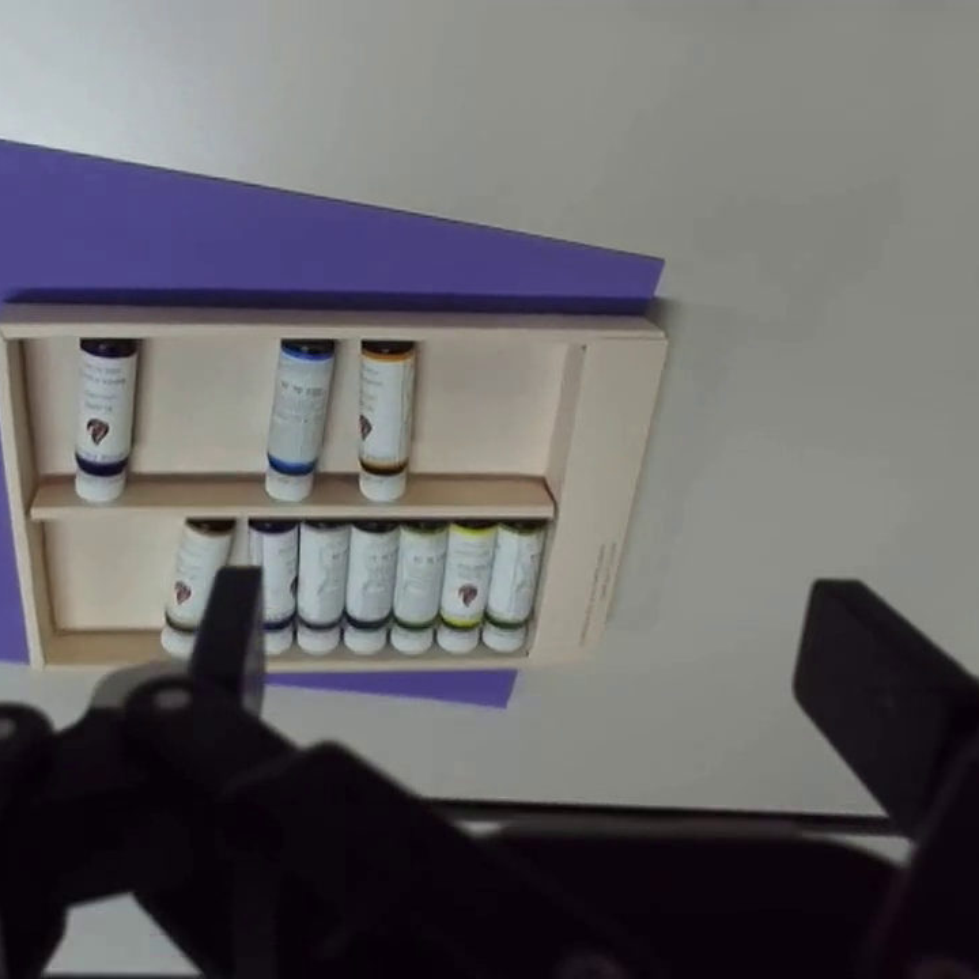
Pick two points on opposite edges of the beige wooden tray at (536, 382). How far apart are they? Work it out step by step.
Physical size ~ 28.5 cm
Edge pixels: (7, 485), (634, 496)
Size in the image = sqrt((634 - 7)**2 + (496 - 485)**2) = 627 px
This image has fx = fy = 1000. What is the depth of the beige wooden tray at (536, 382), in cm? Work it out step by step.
Depth = focal length * physical size / size in the image = 1000 * 28.5 / 627 = 45.5 cm
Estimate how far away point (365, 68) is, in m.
0.392
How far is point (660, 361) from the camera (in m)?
0.436
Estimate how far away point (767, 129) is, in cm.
42.1
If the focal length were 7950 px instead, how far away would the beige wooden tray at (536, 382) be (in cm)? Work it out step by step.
Depth = focal length * physical size / size in the image = 7950 * 28.5 / 627 = 361.4 cm
